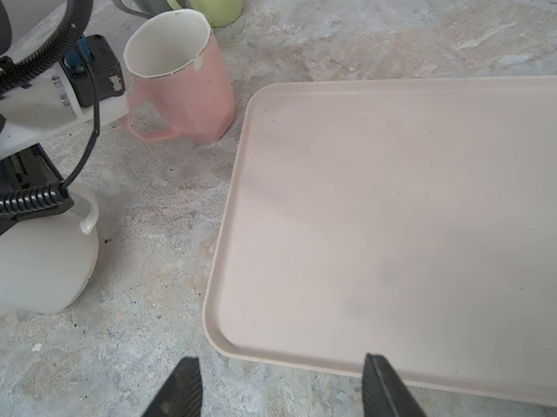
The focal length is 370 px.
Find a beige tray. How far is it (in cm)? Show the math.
Position in the image: (483, 214)
Opposite edges: (487, 395), (535, 77)
Size in the image = sqrt((535 - 487)^2 + (395 - 77)^2) = 322 px
Actual size ≈ 29.5 cm
Distance from the camera = focal length * actual size / size in the image = 370 * 29.5 / 322 = 33.9 cm
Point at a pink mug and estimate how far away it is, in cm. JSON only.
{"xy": [181, 78], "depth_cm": 33.1}
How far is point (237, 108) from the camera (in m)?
0.446
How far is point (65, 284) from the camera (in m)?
0.317
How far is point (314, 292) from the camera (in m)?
0.318
